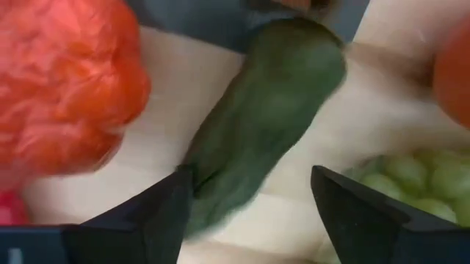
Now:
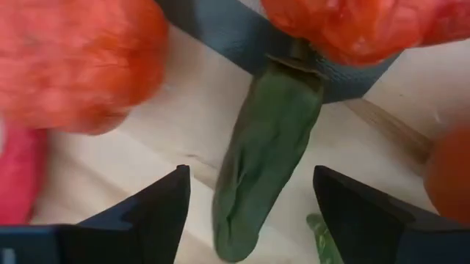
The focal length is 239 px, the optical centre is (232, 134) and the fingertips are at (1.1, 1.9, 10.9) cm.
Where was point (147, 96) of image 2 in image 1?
[139, 109]
